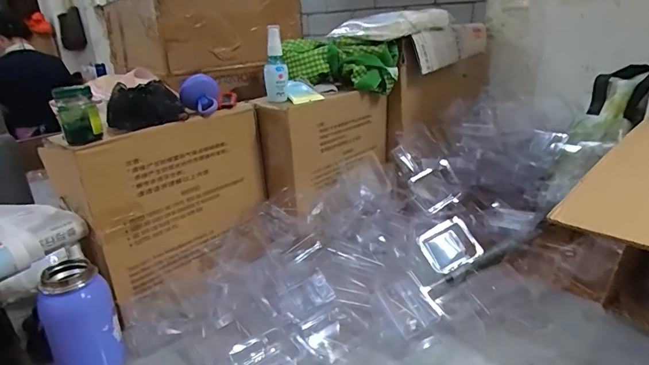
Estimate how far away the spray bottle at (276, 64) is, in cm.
68.5
